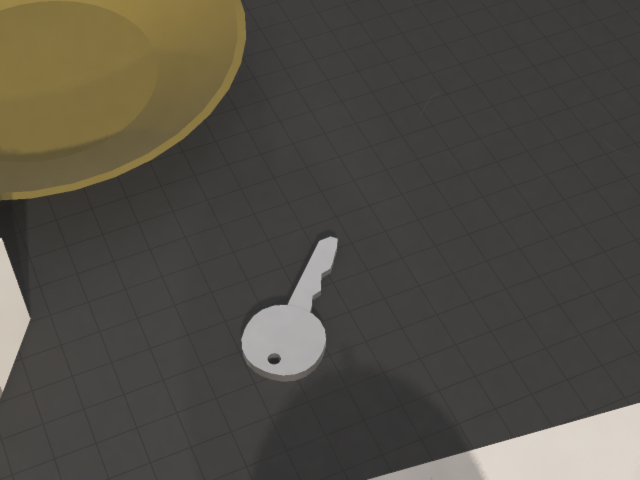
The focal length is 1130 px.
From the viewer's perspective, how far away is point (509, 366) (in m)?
0.339

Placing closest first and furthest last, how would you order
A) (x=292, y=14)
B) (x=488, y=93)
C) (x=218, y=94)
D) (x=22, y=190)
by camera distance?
(x=22, y=190) → (x=218, y=94) → (x=488, y=93) → (x=292, y=14)

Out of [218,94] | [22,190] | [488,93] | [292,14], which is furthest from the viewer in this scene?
[292,14]

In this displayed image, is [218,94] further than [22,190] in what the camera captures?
Yes

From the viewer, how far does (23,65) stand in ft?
1.366

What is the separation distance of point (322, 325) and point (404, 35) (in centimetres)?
14.0

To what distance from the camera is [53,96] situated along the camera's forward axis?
0.406 m

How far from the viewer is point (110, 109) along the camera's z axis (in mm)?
402

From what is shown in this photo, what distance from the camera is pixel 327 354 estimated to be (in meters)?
0.342

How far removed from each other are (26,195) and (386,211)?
0.383 ft

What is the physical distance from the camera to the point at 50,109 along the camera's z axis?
15.83 inches

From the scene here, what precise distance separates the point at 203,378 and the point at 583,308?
0.393ft

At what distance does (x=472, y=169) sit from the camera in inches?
15.32

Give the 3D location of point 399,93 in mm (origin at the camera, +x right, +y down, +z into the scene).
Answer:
(29, -54, 413)

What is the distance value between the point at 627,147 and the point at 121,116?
0.586 ft

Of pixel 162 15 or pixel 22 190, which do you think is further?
pixel 162 15

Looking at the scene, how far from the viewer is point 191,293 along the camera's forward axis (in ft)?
1.169

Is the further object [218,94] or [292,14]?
[292,14]

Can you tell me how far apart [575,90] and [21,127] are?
200mm

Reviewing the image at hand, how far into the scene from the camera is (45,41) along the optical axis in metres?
0.425

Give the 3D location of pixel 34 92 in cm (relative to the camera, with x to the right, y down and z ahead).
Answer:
(-10.3, -5.3, 40.8)

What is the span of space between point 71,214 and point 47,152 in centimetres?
2.7

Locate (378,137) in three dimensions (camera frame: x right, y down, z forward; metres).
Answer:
(0.021, -0.036, 0.399)
